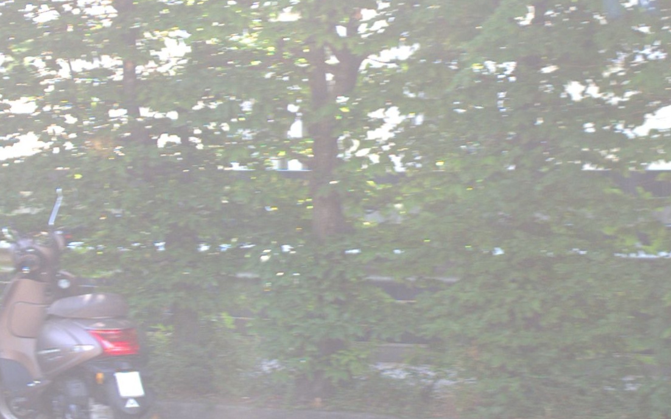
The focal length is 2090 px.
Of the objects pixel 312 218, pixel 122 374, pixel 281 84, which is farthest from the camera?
pixel 312 218

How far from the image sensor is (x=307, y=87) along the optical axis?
39.2ft

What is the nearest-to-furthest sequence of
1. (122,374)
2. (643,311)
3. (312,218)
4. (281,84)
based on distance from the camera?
(122,374)
(643,311)
(281,84)
(312,218)

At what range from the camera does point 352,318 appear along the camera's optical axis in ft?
37.9

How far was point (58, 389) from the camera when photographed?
34.5 ft

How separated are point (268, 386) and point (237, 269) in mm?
720

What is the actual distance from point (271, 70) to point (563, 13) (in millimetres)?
1785

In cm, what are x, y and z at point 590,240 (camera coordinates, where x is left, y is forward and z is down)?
(-136, 1116, 16)

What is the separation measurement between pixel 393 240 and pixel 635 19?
178 centimetres

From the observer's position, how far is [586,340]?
35.9ft

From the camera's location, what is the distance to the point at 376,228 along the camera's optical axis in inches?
484

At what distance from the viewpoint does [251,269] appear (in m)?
12.0

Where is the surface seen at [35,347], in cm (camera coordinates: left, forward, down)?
(160, 1109, 73)

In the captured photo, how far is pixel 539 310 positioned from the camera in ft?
35.8

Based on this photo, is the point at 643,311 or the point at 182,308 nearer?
the point at 643,311

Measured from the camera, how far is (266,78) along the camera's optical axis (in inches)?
449

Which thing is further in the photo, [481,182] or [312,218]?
[312,218]

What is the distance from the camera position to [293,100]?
11.8 meters

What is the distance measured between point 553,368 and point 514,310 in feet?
1.22

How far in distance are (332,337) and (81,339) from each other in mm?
1844

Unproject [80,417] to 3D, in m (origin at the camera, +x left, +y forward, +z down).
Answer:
(1.25, 10.17, 1.01)

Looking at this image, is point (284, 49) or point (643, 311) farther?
point (284, 49)

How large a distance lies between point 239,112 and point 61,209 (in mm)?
1526
